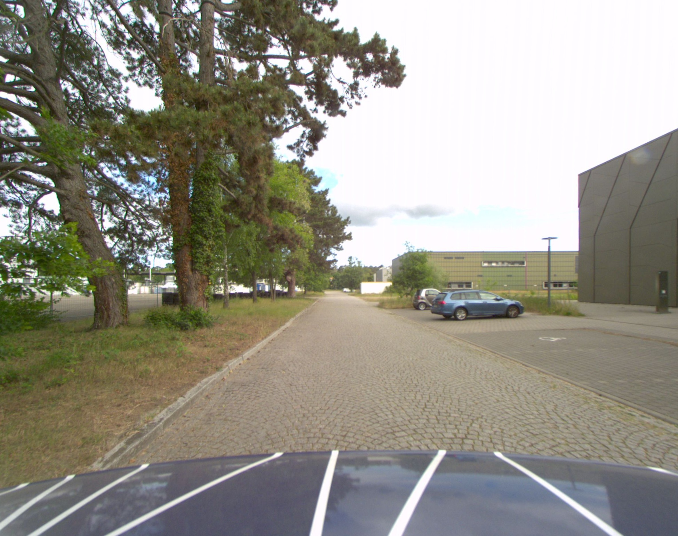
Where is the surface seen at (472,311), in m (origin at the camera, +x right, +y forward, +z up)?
(6.50, 15.29, -2.13)

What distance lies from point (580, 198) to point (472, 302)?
16.7 m

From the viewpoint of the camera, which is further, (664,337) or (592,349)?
(664,337)

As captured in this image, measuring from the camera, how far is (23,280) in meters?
2.64

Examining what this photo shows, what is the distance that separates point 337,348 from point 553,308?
47.9 ft

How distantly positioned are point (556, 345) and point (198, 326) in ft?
35.1

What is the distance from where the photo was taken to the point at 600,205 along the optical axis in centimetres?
2319

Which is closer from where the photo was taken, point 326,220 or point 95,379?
point 95,379

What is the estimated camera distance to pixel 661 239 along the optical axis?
18870mm

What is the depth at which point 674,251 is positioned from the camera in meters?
18.1

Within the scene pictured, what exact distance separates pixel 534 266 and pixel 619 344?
263ft

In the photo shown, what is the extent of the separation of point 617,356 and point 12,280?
11.3m

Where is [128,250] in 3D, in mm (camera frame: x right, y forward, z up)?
(-9349, 14044, 765)

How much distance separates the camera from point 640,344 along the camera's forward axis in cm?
921

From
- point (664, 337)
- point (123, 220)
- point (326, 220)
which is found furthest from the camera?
point (326, 220)

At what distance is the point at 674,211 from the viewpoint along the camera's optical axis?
18169mm

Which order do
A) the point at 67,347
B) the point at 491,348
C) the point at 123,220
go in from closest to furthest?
1. the point at 67,347
2. the point at 491,348
3. the point at 123,220

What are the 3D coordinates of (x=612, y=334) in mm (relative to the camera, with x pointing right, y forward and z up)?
(9366, 10813, -2293)

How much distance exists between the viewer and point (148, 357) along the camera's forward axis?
623cm

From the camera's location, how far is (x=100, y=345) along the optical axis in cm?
669

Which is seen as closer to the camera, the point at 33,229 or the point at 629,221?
the point at 33,229

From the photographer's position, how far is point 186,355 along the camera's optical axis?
625 centimetres

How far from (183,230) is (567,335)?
13200mm
